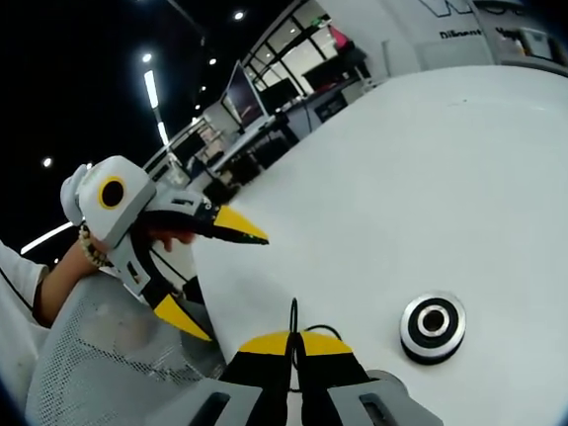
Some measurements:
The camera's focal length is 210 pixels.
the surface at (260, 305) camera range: 0.206 meters
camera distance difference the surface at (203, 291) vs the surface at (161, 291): 0.167 meters
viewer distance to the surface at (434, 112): 0.303 meters
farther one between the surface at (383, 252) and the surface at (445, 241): the surface at (383, 252)
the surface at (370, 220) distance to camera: 0.205 meters
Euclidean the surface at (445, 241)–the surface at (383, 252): 0.056 meters
